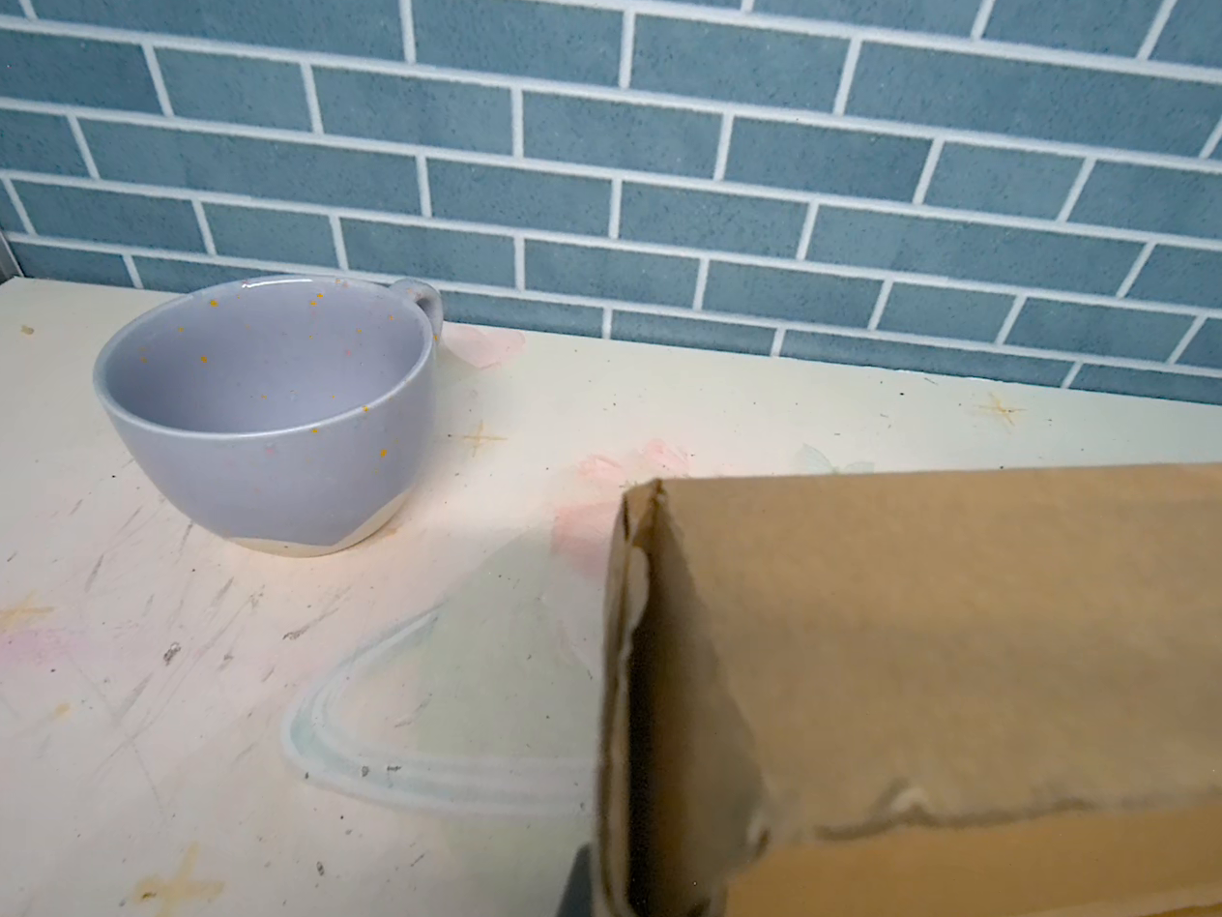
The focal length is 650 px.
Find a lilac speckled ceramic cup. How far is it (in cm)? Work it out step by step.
Location: (266, 394)
Endpoints: (260, 549), (270, 278)
Apparent size = sqrt((270 - 260)^2 + (549 - 278)^2) = 271 px
True size: about 12.3 cm
Depth = focal length * true size / apparent size = 650 * 12.3 / 271 = 29.5 cm
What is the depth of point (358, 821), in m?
0.203
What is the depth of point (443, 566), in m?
0.278
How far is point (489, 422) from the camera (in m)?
0.352
